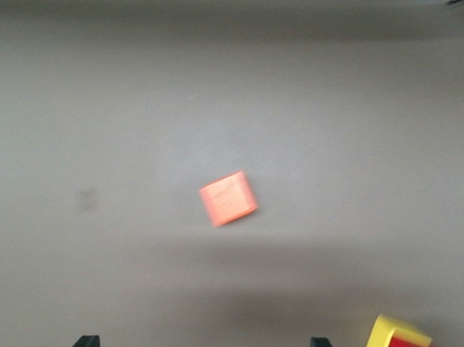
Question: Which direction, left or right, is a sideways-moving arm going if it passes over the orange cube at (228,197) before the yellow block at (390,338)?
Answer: right

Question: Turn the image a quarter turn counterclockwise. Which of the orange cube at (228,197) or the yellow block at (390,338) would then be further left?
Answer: the orange cube

